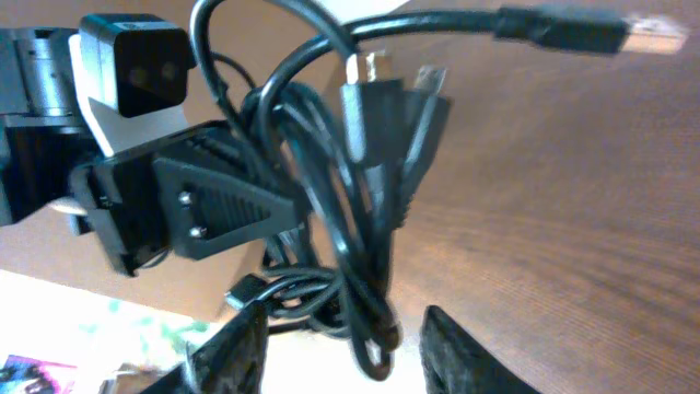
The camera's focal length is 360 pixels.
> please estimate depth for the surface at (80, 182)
Its depth is about 17.1 cm.
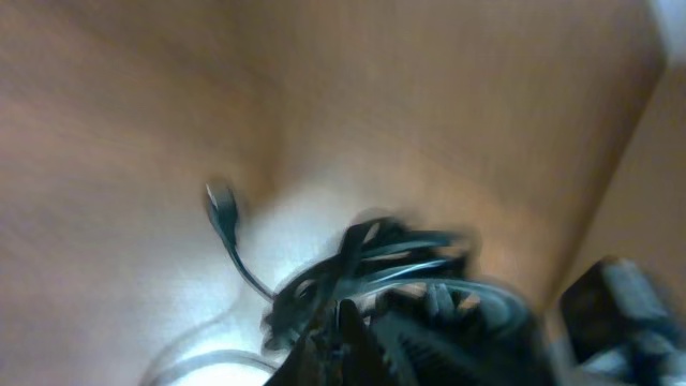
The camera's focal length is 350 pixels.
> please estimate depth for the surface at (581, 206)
Its depth is about 70.6 cm.
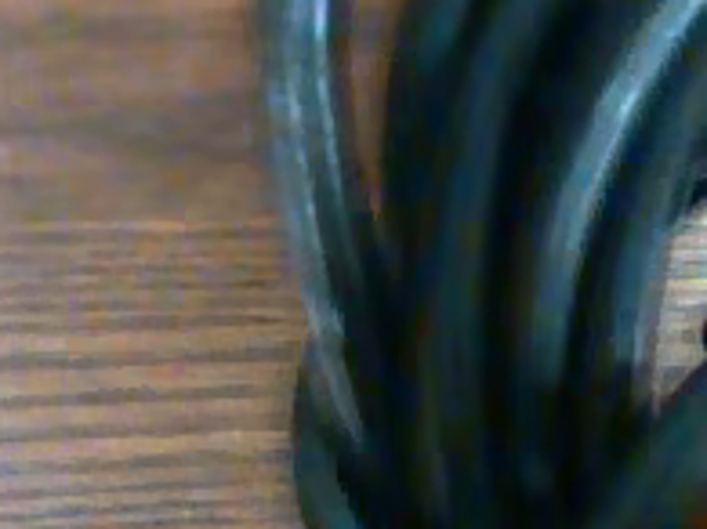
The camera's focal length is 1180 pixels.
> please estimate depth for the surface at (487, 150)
Its depth is about 8.5 cm.
